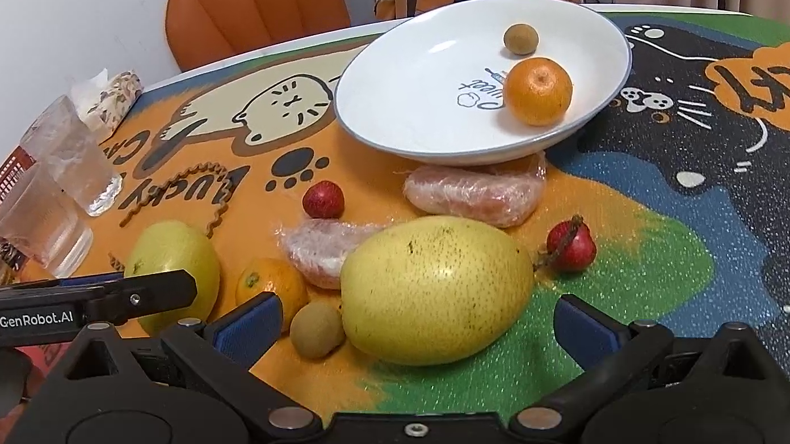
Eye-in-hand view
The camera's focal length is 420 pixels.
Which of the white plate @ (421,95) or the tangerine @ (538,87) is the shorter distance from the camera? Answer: I'd say the tangerine.
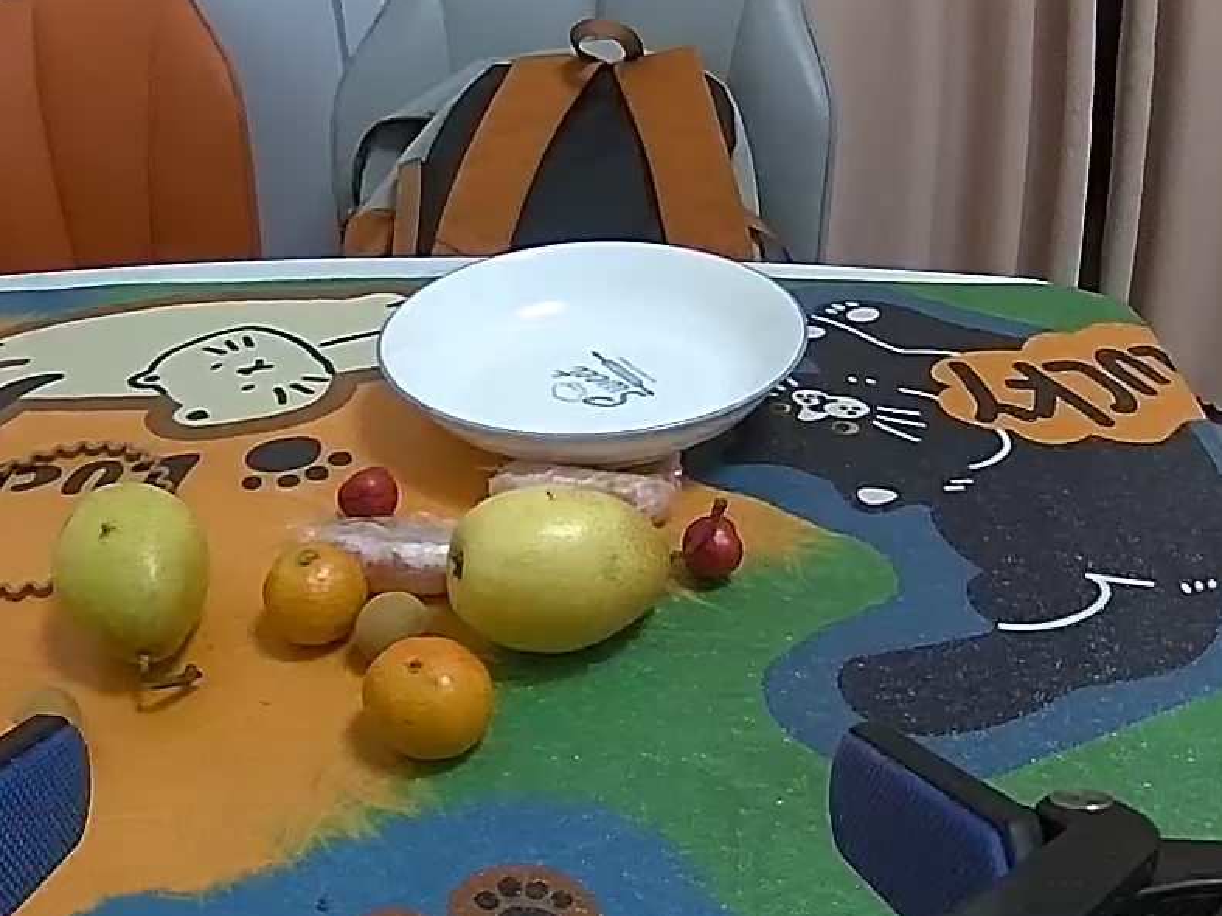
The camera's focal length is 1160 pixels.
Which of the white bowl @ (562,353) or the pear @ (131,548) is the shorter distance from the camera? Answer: I'd say the pear.
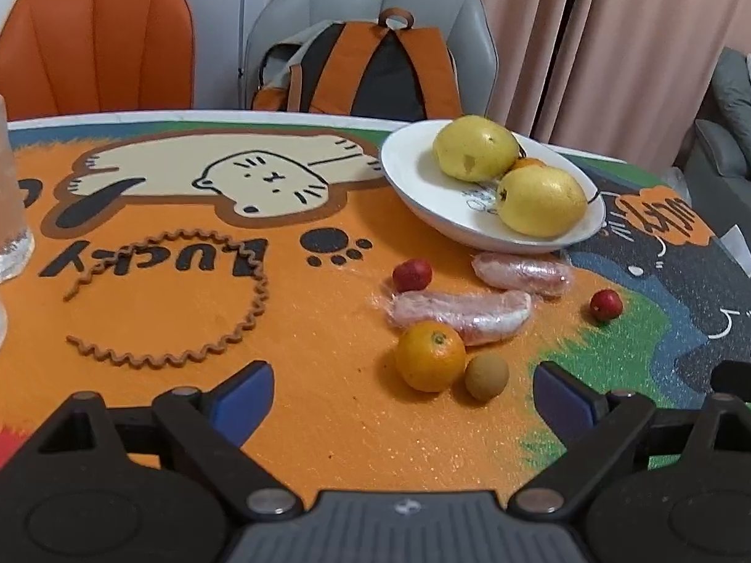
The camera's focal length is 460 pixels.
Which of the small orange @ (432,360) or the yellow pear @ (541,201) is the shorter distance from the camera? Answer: I'd say the small orange.
